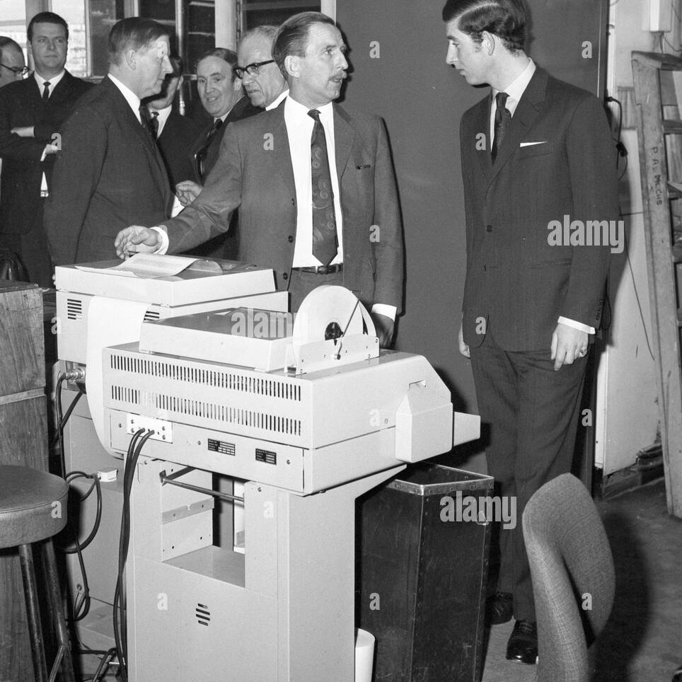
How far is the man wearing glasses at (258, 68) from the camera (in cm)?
403.9
